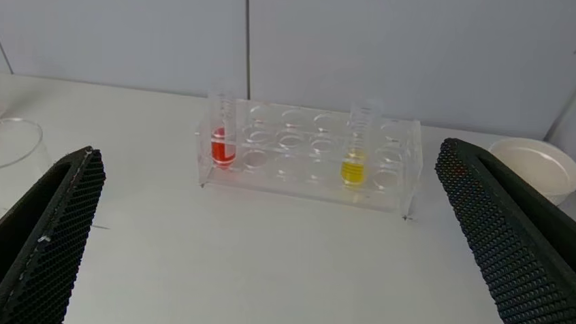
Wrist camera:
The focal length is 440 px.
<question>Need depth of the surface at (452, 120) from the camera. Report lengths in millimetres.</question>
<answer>621</answer>
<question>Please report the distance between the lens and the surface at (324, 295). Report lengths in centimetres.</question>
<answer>41.6</answer>
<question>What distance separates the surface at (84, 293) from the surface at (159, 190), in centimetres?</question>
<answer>14.6</answer>
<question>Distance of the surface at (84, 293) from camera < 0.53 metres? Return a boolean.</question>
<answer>true</answer>
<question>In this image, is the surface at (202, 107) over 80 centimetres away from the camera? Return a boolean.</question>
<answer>false</answer>
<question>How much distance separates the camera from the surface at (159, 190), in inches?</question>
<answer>19.8</answer>
